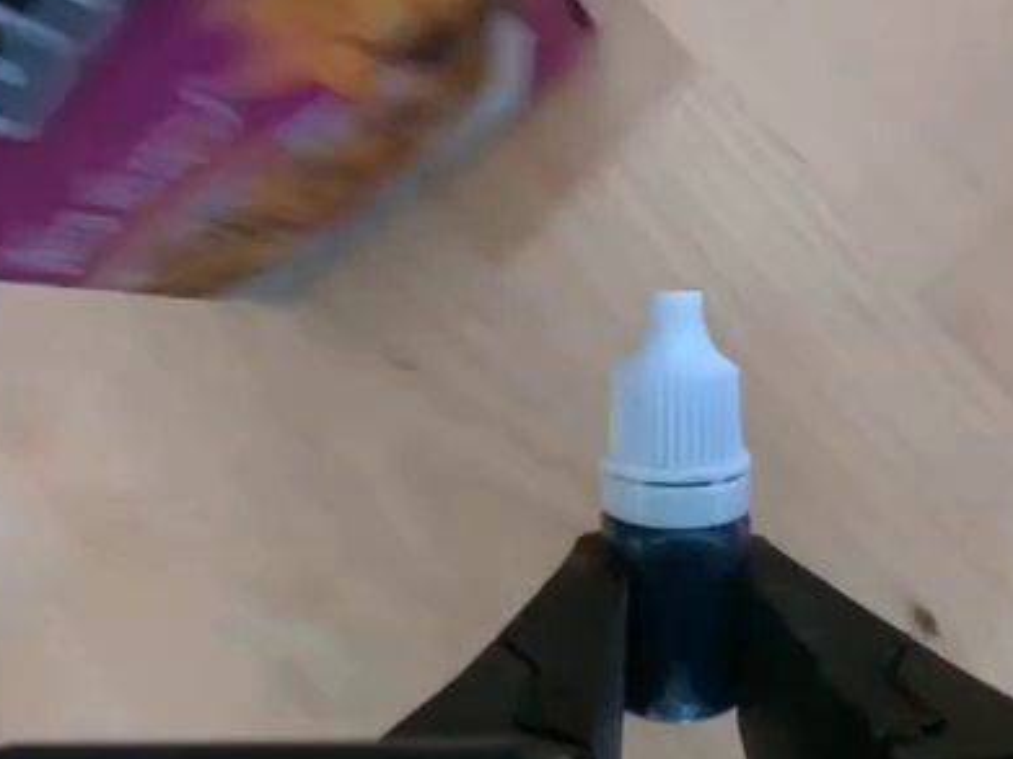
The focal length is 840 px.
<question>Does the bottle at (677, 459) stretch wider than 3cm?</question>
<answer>No.</answer>
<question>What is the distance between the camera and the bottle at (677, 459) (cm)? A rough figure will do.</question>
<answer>9cm.</answer>
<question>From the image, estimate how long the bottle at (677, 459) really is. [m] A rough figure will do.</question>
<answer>0.05m.</answer>
